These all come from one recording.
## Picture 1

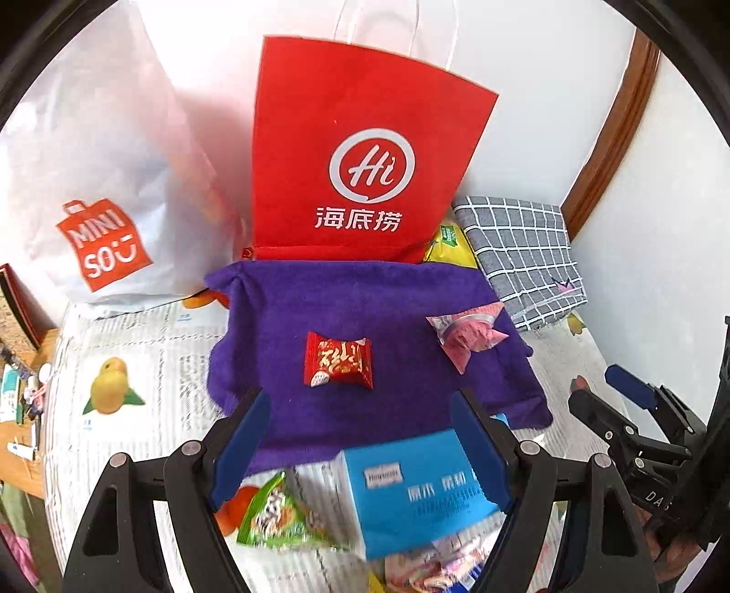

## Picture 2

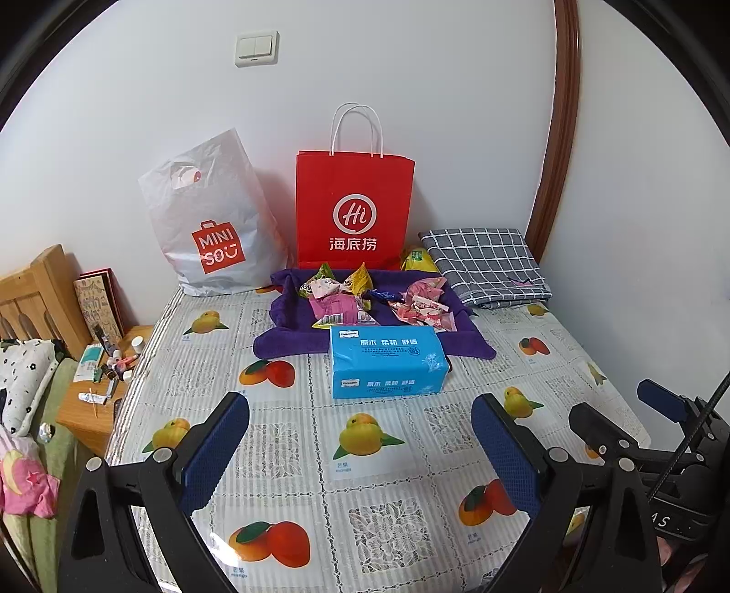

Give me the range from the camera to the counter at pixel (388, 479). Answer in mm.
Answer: approx. 276 millimetres
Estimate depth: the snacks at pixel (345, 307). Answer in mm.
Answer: approx. 423 millimetres
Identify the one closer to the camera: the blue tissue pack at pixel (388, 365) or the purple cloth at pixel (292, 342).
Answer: the blue tissue pack
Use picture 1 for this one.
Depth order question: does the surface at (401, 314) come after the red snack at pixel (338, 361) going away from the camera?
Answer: yep
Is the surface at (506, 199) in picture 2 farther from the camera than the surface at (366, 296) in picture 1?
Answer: yep
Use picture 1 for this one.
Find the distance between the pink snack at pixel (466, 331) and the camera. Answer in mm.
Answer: approx. 285 millimetres
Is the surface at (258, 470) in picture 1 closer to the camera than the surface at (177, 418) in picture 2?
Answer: yep
